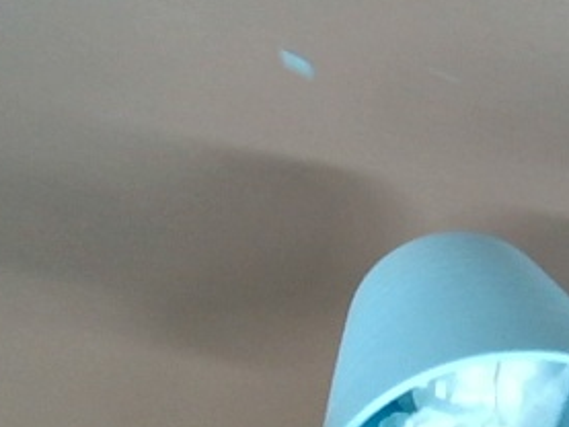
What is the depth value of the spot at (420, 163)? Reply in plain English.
10.8 inches or so.
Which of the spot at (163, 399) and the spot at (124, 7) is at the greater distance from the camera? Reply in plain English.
The spot at (163, 399), by depth.
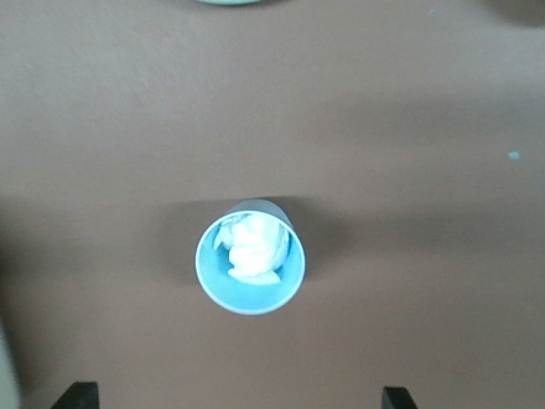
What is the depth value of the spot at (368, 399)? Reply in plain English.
17.7 inches or so.
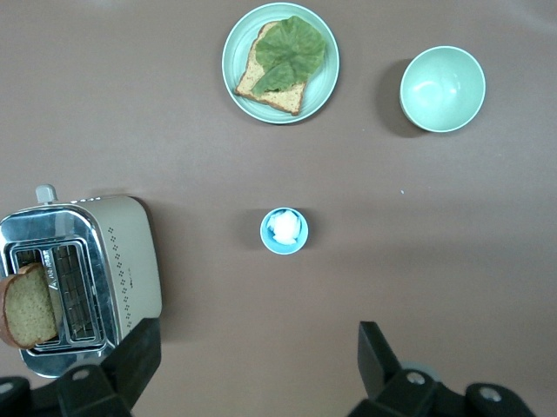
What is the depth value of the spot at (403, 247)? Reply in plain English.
24.5 inches or so.
